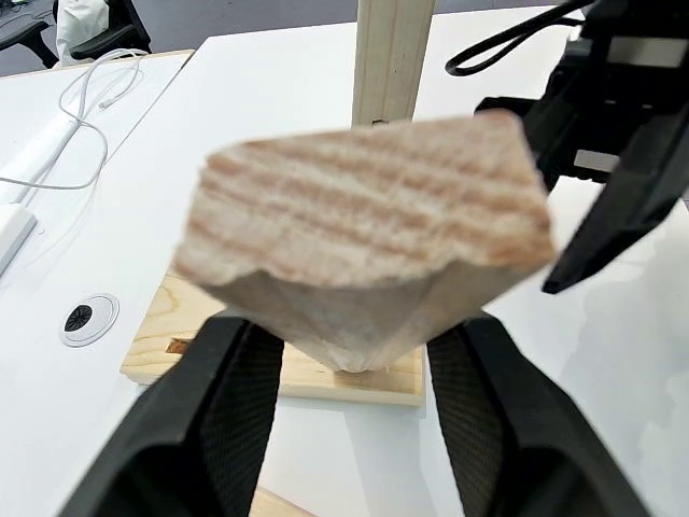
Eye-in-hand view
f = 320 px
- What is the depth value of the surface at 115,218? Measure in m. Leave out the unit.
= 0.345
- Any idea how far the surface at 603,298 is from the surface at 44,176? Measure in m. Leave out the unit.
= 0.602
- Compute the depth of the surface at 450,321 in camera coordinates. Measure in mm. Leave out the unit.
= 61
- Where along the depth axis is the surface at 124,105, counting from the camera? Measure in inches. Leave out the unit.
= 18.2
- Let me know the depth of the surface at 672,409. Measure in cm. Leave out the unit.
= 20.8
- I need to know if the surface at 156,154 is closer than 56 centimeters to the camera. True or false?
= true
